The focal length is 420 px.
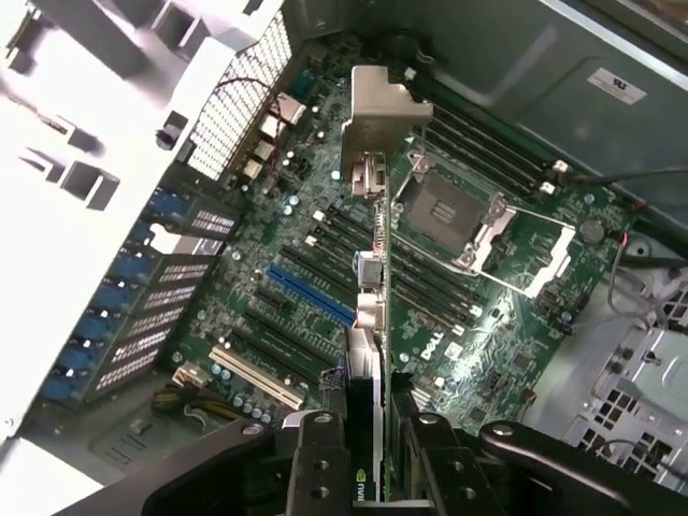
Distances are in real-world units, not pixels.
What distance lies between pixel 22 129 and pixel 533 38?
416 mm

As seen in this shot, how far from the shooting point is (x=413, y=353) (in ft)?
1.17

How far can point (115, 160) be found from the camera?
37.2 cm

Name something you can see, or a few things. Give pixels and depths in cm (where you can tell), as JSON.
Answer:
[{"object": "gpu", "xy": [371, 214]}, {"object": "green motherboard", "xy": [473, 312], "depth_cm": 34.0}, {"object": "bare processor socket", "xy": [457, 210], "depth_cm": 35.3}]

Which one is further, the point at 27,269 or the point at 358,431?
the point at 27,269

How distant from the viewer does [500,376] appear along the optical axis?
1.161ft

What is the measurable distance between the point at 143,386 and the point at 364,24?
1.092 feet

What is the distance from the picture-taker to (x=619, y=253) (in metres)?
0.34

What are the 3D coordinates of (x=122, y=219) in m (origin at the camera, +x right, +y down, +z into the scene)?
(-0.109, -0.021, 0.208)

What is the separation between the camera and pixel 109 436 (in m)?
0.25

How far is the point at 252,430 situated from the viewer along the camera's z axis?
0.329 feet

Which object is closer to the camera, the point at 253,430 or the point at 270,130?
the point at 253,430

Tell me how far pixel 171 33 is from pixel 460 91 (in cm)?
24.4

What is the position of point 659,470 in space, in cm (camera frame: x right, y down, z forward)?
(21.7, 14.2, 28.7)

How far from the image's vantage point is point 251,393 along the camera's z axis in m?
0.36

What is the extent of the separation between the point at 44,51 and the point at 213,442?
428 mm

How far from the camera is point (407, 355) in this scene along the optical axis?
1.171ft

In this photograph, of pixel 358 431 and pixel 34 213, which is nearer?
pixel 358 431
